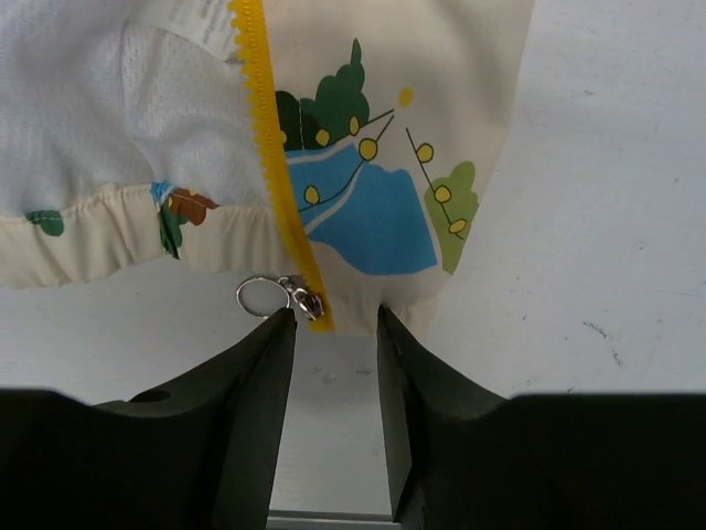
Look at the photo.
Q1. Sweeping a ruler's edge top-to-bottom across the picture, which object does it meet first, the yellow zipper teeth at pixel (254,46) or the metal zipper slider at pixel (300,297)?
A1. the yellow zipper teeth

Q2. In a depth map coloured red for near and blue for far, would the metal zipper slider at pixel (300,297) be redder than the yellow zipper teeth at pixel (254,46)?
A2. no

